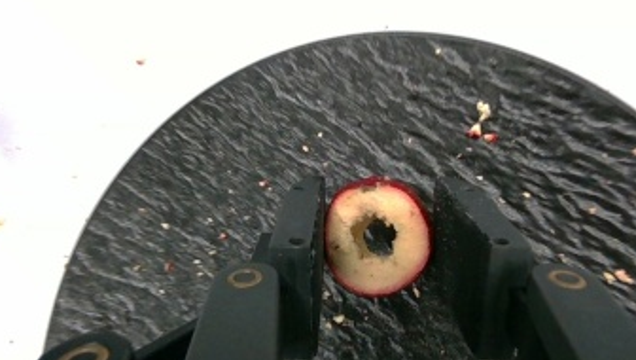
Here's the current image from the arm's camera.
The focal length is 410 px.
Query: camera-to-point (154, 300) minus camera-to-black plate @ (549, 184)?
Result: Estimated 1.0 in.
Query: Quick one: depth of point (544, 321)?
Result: I'd say 2.2 in.
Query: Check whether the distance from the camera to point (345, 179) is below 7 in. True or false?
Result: true
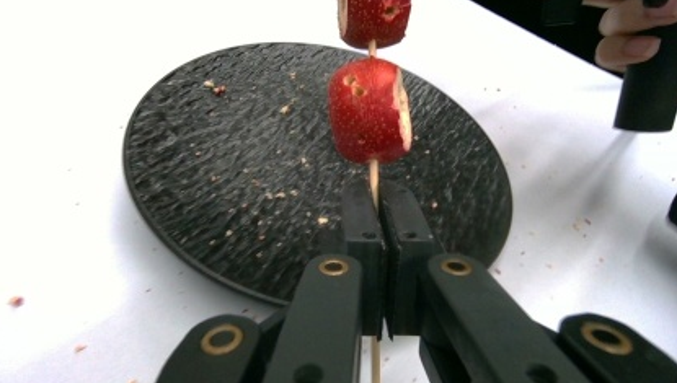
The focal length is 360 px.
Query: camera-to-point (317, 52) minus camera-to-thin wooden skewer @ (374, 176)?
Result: Estimated 6.5 in.
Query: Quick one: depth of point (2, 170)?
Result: I'd say 6.6 in.
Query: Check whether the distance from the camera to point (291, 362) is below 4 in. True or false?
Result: true
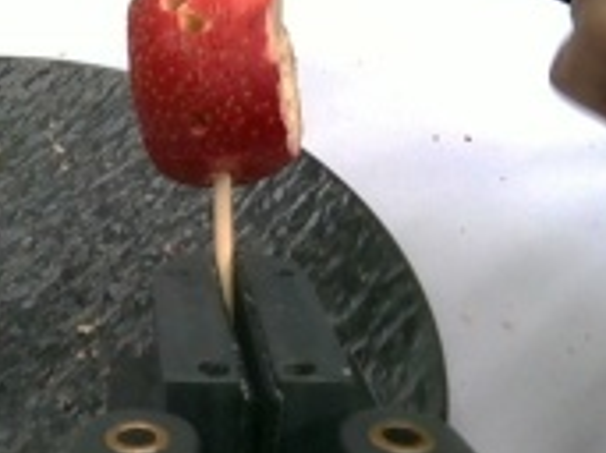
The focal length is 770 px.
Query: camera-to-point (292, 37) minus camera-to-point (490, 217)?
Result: Estimated 2.9 in.
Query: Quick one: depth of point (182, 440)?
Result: I'd say 2.7 in.
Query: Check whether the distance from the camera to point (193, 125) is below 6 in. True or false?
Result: true
